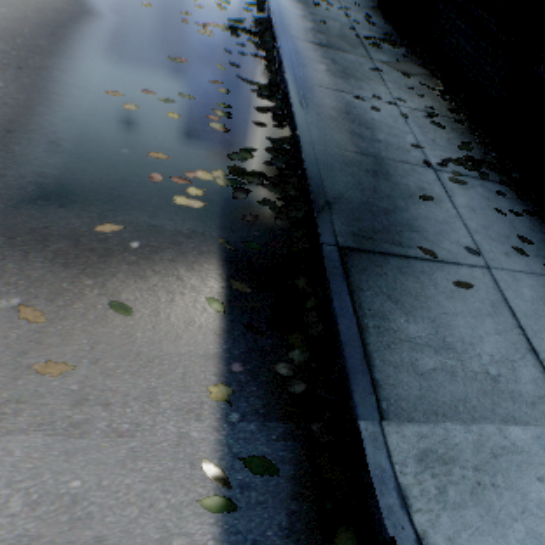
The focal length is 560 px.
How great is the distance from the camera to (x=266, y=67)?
8.27 meters

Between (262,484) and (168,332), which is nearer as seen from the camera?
(262,484)

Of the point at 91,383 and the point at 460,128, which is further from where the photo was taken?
the point at 460,128

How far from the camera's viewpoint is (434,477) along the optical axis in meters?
2.71

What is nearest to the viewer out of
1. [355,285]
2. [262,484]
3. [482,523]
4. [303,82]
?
[482,523]

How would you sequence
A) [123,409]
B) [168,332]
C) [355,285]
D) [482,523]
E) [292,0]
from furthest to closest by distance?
[292,0]
[355,285]
[168,332]
[123,409]
[482,523]

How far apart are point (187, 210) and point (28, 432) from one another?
2366 mm

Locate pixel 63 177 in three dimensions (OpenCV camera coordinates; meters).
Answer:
(-1.55, -0.69, 4.91)

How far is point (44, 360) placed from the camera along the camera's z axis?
3.30 metres

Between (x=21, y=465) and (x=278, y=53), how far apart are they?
23.4ft

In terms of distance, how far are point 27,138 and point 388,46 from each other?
693 cm

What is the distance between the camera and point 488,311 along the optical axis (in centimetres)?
405

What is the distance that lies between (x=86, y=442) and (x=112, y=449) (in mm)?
129

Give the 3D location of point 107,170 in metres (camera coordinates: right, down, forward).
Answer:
(-1.28, -0.79, 5.13)

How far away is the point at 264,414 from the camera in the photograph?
3.18 meters

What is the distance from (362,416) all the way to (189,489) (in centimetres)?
97

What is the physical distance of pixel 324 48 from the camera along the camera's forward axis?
29.6 feet

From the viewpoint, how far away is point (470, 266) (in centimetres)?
456

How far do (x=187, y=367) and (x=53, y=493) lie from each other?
1.00 metres

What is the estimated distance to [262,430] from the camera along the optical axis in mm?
3085

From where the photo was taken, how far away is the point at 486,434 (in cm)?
301

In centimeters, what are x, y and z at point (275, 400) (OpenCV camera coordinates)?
(3, 76, 328)

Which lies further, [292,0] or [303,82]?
[292,0]
